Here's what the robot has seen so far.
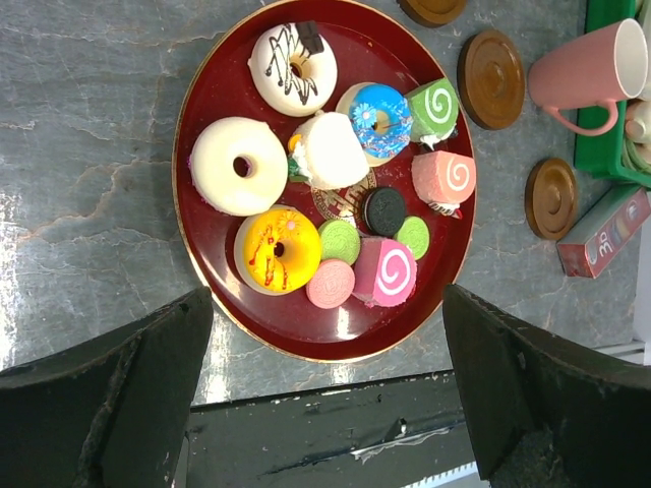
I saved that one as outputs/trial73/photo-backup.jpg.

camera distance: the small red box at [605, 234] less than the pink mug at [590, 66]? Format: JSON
{"result": false}
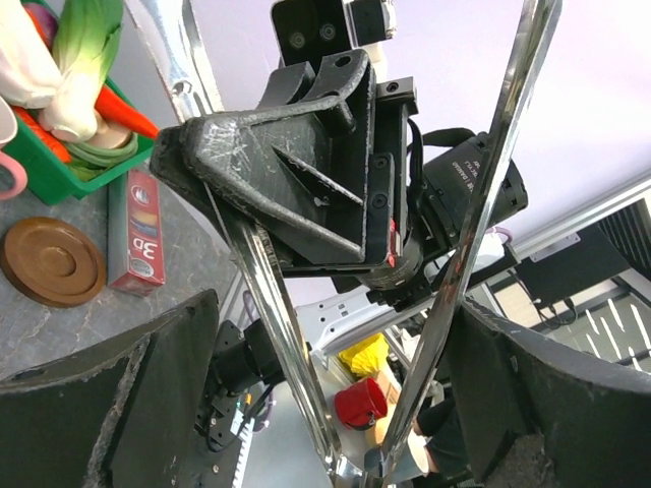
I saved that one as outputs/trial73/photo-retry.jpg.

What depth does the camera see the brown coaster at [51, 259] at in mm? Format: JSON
{"result_mm": 433}
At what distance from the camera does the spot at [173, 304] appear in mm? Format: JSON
{"result_mm": 578}
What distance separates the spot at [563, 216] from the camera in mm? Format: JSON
{"result_mm": 803}
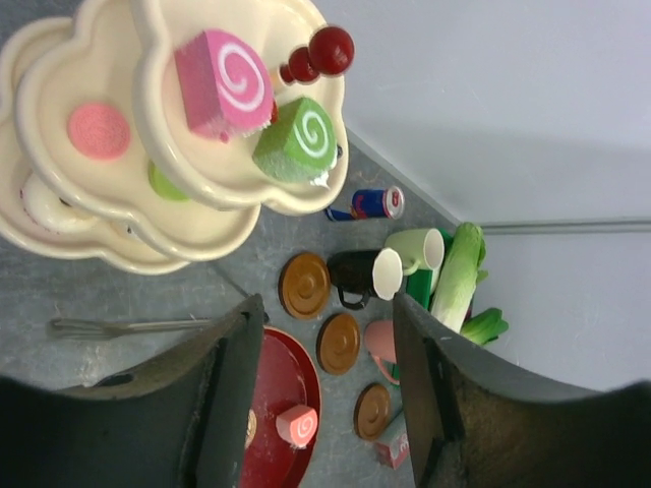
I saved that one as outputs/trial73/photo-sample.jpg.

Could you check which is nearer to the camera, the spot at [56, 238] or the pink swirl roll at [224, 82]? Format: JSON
{"result": "pink swirl roll at [224, 82]"}
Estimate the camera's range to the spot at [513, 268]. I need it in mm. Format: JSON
{"result_mm": 1056}
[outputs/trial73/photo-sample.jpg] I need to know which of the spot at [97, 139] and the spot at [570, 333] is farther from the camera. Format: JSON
{"result": "spot at [570, 333]"}
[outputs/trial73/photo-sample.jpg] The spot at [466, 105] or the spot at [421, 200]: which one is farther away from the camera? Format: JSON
{"result": "spot at [421, 200]"}
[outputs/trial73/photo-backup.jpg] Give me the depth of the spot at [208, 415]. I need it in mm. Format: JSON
{"result_mm": 305}
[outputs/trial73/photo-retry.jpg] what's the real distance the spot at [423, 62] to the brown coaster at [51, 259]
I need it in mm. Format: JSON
{"result_mm": 617}
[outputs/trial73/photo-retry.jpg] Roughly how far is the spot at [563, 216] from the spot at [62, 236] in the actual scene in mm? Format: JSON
{"result_mm": 856}
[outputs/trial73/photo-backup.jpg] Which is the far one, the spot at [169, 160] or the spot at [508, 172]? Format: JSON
{"result": "spot at [508, 172]"}
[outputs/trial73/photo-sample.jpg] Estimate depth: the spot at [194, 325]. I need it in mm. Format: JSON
{"result_mm": 515}
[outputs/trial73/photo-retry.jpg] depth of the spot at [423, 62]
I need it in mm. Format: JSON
{"result_mm": 674}
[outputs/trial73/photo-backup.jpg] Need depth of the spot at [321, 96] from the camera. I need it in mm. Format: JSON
{"result_mm": 304}
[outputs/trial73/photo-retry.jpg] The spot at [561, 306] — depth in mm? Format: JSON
{"result_mm": 972}
